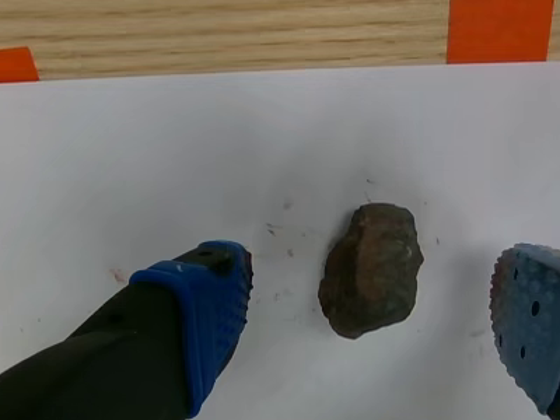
Work out how far the mineral at pixel [371, 269] is from the camera's viewpoint. In cm, please.
=> 11.0
Can you measure the mineral at pixel [371, 269] to the white paper at pixel [277, 150]? In cm, please.
=> 3.3
Distance of the spot at [419, 398] relative to the spot at [149, 158]? In cm, please.
=> 9.2
Which is more close to camera, the spot at [179, 332] or the spot at [6, 182]?
=> spot at [179, 332]
Find the distance between the white paper at pixel [277, 150] and the camera. In cm, please.
=> 12.1
What distance is the spot at [381, 73] from the camera at? In cm, please.
=> 11.5
Depth reading at the spot at [149, 158]? In cm, please.
=> 12.3
